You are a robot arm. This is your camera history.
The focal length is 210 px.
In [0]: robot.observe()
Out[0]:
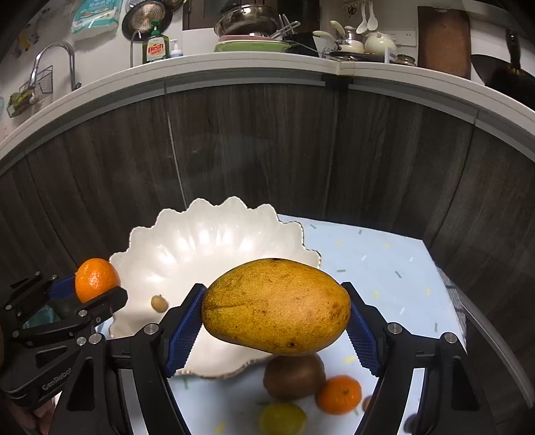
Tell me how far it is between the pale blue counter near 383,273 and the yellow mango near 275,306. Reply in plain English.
roughly 29.4cm

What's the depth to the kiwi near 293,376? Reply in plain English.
15.8cm.

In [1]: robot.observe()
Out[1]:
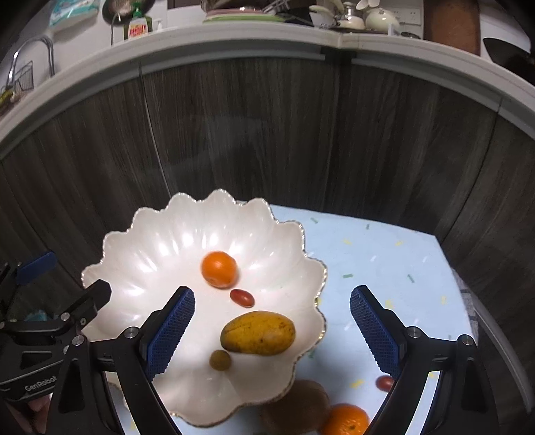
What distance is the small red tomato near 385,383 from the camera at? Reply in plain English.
It's about 14.6cm away.

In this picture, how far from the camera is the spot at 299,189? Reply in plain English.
Maybe 61.7cm.

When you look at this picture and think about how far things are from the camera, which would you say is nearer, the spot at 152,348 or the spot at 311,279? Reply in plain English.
The spot at 152,348 is the nearer one.

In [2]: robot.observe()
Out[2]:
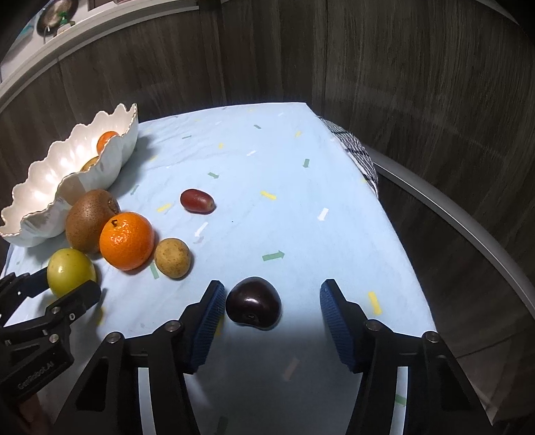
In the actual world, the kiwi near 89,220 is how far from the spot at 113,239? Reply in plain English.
That's roughly 4.0cm.

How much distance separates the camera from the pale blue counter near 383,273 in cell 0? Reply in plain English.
Somewhere near 30.5cm.

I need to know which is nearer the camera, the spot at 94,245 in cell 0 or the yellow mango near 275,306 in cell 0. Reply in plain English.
It's the yellow mango near 275,306 in cell 0.

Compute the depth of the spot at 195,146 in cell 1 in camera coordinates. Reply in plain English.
I'd say 41.0cm.

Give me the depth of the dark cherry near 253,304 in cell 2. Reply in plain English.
It's about 9.9cm away.

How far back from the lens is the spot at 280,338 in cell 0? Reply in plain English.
Depth: 7.8cm.

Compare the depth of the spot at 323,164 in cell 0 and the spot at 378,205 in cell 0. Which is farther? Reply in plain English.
It would be the spot at 323,164 in cell 0.

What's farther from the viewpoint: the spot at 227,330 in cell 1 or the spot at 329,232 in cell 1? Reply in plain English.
It's the spot at 329,232 in cell 1.

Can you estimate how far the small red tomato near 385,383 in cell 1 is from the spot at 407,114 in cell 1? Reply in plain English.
Looks like 43.8cm.

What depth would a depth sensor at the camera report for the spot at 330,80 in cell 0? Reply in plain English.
It's roughly 48.1cm from the lens.

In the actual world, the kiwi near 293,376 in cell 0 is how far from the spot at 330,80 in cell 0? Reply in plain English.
About 63.5cm.

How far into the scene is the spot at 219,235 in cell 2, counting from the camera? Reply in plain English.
That's 15.8cm.

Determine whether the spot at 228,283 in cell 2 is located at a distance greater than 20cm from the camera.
no

